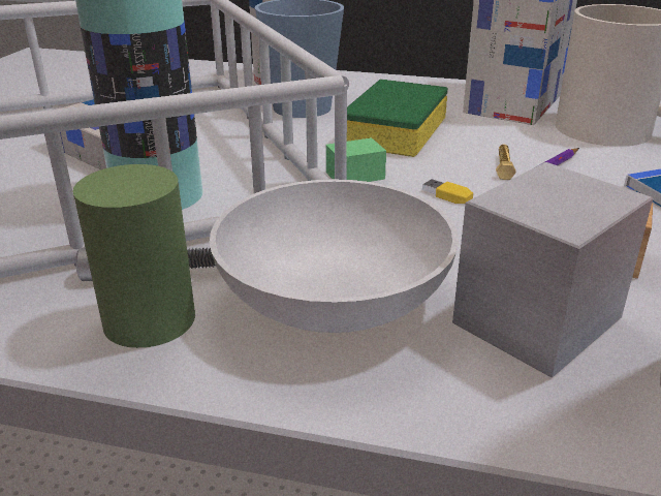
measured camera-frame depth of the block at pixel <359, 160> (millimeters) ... 474
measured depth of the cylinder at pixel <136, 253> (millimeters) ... 299
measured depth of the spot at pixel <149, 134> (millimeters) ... 415
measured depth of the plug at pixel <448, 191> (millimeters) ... 455
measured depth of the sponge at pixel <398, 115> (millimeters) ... 523
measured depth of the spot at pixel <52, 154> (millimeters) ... 353
